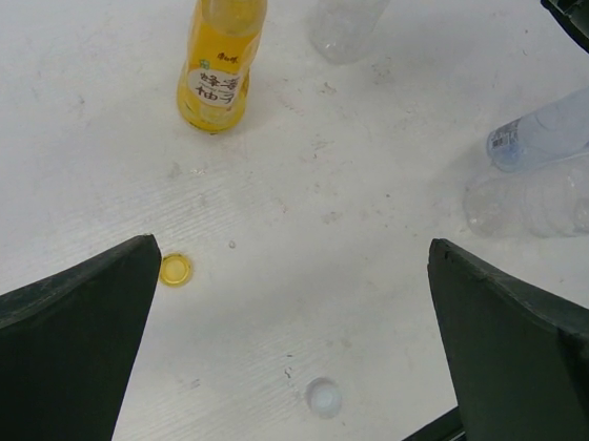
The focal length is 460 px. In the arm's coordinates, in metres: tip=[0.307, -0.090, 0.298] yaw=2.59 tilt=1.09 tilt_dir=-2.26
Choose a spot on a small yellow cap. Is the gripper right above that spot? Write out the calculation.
Small yellow cap: at (175, 273)
Spot straight below the gripper: (229, 268)
Gap right in the picture ≈ -0.048 m
Gap up in the picture ≈ -0.005 m
Picture right, in the arm's axes = (cos(yaw), sin(yaw)) = (cos(2.59), sin(2.59)) = (-0.852, 0.524)
Picture up, in the arm's axes = (-sin(yaw), cos(yaw)) = (-0.524, -0.852)
Move = gap right · picture right + gap up · picture up = -0.048 · (-0.852, 0.524) + (-0.005) · (-0.524, -0.852) = (0.044, -0.021) m
Goal = tip + move = (0.307, -0.090) + (0.044, -0.021) = (0.351, -0.111) m
Length of the move = √(0.044² + (-0.021)²) = 0.049 m
Lined up (within 0.02 m)? 0.049 ≥ 0.02, so no
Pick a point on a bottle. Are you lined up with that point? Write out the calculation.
Bottle: at (230, 4)
Spot straight below the gripper: (229, 268)
Gap right in the picture ≈ -0.019 m
Gap up in the picture ≈ 0.145 m
Picture right, in the arm's axes = (cos(yaw), sin(yaw)) = (cos(2.59), sin(2.59)) = (-0.852, 0.524)
Picture up, in the arm's axes = (-sin(yaw), cos(yaw)) = (-0.524, -0.852)
Move = gap right · picture right + gap up · picture up = -0.019 · (-0.852, 0.524) + 0.145 · (-0.524, -0.852) = (-0.060, -0.133) m
Goal = tip + move = (0.307, -0.090) + (-0.060, -0.133) = (0.247, -0.223) m
Length of the move = √((-0.060)² + (-0.133)²) = 0.146 m
Lined up (within 0.02 m)? 0.146 ≥ 0.02, so no
